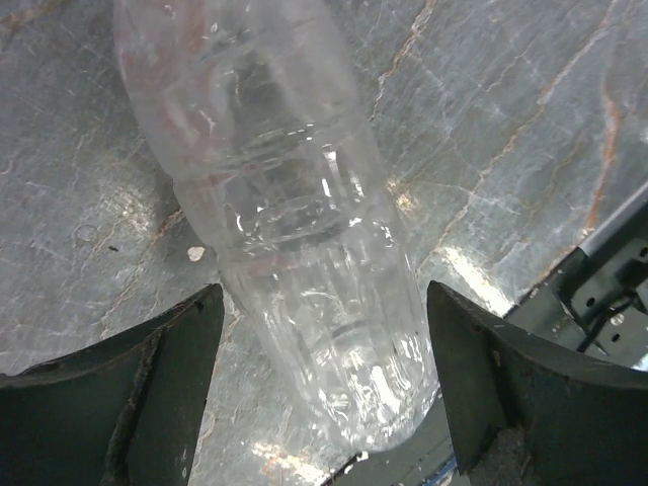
the bottle left or right of hand: left
